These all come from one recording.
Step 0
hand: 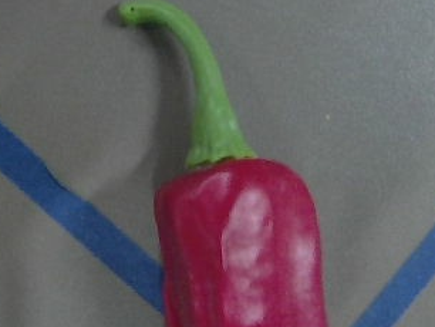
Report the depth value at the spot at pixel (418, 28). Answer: The range from the camera to the spot at pixel (418, 28) is 19.9 cm.
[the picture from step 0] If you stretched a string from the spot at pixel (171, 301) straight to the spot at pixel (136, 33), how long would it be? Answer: The distance separating the spot at pixel (171, 301) and the spot at pixel (136, 33) is roughly 7.4 cm.
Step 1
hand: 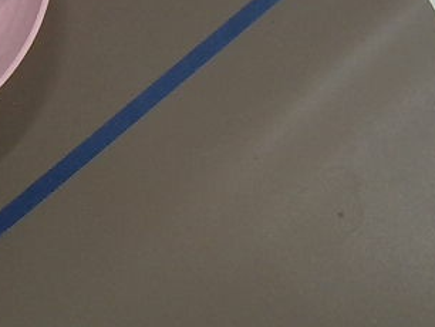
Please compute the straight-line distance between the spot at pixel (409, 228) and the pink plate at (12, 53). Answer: The actual distance between the spot at pixel (409, 228) and the pink plate at (12, 53) is close to 24.4 cm.
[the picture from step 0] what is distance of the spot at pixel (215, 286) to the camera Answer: Measured from the camera, the spot at pixel (215, 286) is 16.7 cm away.
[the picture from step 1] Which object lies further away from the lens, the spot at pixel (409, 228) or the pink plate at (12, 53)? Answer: Ranking the spot at pixel (409, 228) and the pink plate at (12, 53) by depth, the farther comes out as the spot at pixel (409, 228).
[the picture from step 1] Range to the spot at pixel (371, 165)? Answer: Looking through the camera, the spot at pixel (371, 165) is about 38.9 cm away.
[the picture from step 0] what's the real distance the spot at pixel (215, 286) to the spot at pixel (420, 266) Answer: The spot at pixel (215, 286) and the spot at pixel (420, 266) are 7.2 cm apart.
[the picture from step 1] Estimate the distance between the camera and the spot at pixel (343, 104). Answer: The range from the camera to the spot at pixel (343, 104) is 38.4 cm.
